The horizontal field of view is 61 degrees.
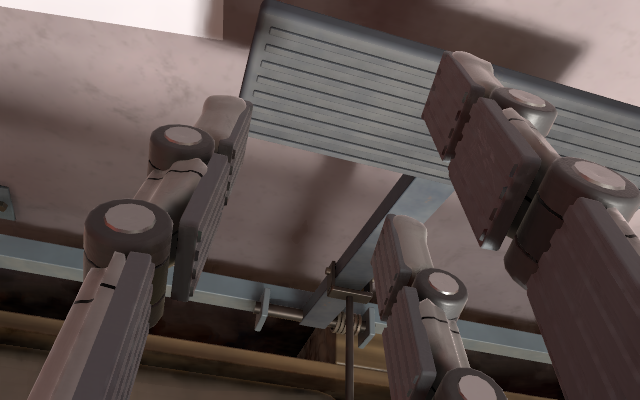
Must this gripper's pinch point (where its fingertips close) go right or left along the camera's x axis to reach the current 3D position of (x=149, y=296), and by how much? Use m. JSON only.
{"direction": "left", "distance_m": 0.030}

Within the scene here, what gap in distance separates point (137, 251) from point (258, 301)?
60.8 cm

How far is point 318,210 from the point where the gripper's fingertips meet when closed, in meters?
0.542

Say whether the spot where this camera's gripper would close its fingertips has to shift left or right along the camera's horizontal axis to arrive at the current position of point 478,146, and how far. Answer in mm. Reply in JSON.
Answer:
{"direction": "right", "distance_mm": 31}

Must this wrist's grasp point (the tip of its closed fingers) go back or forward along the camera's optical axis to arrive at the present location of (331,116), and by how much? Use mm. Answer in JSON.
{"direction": "forward", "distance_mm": 211}

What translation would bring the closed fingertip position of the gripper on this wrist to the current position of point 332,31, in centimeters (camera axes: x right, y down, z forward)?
(0.6, -9.2, 16.5)

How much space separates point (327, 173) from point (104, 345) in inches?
22.27

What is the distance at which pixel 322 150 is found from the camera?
1.255ft

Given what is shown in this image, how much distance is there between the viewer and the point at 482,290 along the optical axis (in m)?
0.824

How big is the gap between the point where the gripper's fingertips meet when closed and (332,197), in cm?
52.1

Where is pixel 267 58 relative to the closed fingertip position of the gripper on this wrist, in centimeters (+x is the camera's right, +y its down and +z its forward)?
(-3.3, -8.0, 18.0)

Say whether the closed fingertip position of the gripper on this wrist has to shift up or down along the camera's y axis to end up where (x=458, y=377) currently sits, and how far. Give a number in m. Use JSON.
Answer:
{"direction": "down", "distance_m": 0.044}

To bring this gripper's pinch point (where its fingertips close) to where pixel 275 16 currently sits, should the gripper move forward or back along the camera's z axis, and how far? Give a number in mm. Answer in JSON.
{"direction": "forward", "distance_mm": 159}

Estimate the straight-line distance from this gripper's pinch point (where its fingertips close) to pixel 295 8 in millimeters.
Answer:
196

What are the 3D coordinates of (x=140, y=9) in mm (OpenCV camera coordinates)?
(-158, -168, 479)

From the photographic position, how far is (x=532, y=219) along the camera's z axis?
9.3 centimetres

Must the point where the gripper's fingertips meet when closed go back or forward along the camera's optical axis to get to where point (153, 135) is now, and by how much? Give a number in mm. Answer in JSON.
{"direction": "back", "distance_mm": 23}

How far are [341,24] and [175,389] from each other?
56.1 cm

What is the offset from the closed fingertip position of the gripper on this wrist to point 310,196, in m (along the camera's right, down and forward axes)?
(-0.013, 0.001, 0.521)

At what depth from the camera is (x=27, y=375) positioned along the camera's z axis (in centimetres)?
66.5
